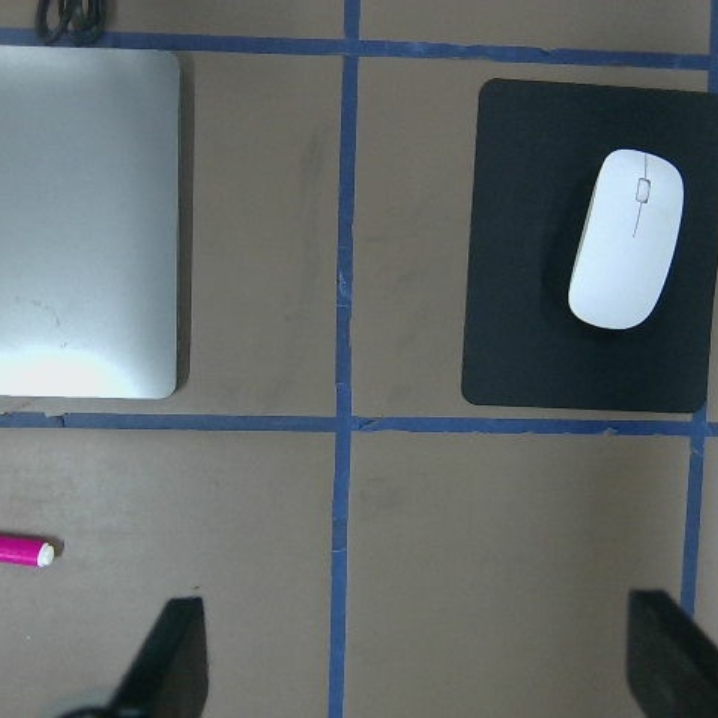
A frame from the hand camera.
Vertically, in the gripper's view, how far is the mouse from the jaws' center line? Roughly is fine. Say it as you would aloud. Up by five inches.
From the tips of the fingers, how far is it to the notebook at [30, 157]? Roughly is fine. Say it as you would aloud. Fifteen inches.
Should the TCP slide left or right to align with the mouse? Right.
How far must the end effector move forward until its tips are level with the mouse? Roughly is fine. Say it as you would aloud. Eleven inches.
